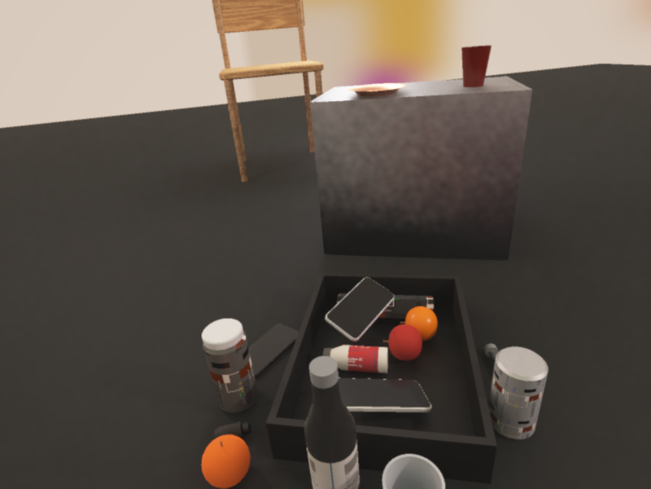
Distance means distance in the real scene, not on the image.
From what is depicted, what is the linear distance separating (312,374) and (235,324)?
253 mm

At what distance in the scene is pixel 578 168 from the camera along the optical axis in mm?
1625

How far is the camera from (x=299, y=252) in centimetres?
116.4

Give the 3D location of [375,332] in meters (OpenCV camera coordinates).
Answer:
(0.102, 0.178, 0.817)

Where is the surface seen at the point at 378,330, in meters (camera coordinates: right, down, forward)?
(0.109, 0.176, 0.820)

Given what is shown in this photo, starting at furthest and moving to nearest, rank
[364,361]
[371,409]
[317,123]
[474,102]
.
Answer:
[317,123]
[474,102]
[364,361]
[371,409]

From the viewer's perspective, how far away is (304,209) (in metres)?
1.459

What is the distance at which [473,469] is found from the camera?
1.715ft

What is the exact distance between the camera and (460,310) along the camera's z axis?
74.2cm

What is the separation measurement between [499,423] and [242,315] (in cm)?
55.7

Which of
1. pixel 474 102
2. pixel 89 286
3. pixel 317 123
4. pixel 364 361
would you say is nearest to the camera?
pixel 364 361

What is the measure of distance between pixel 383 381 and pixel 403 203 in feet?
1.639

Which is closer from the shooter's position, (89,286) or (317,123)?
(317,123)

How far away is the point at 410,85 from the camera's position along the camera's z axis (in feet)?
3.576

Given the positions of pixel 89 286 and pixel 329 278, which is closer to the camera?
pixel 329 278

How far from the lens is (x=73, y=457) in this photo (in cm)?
61.6

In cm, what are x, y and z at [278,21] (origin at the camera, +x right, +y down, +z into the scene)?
(-22.5, -107.0, 192.8)

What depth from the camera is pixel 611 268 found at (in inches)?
37.76

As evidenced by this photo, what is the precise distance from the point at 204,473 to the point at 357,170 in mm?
722

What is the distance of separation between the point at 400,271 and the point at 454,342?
28.5 cm

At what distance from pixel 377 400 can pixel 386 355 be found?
3.91 inches

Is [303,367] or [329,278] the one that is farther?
[329,278]

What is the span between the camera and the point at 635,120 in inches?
89.98
